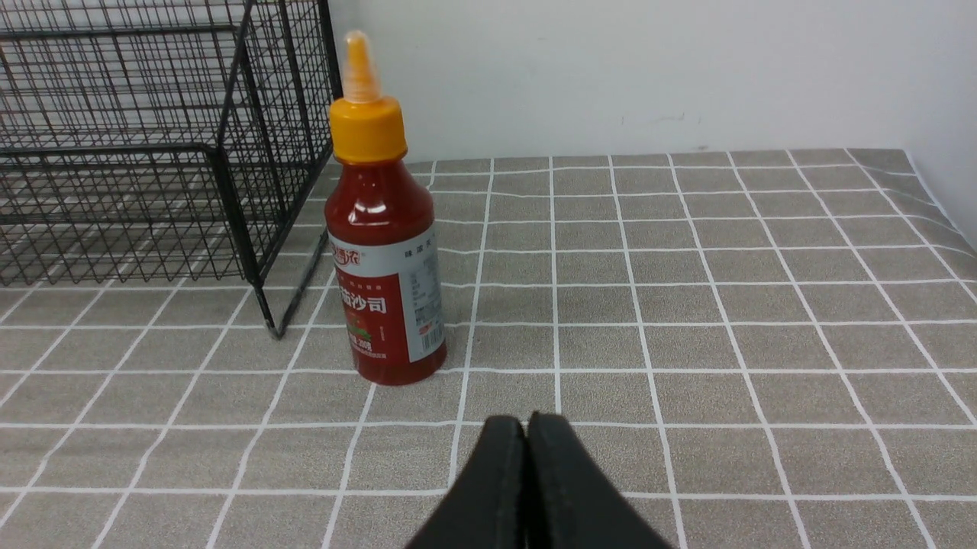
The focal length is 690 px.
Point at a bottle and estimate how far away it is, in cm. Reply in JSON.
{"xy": [378, 204], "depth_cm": 31.1}
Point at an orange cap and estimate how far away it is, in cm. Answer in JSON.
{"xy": [364, 113], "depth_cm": 29.4}
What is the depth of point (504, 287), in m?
0.44
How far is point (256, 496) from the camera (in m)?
0.31
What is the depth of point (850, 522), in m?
0.29
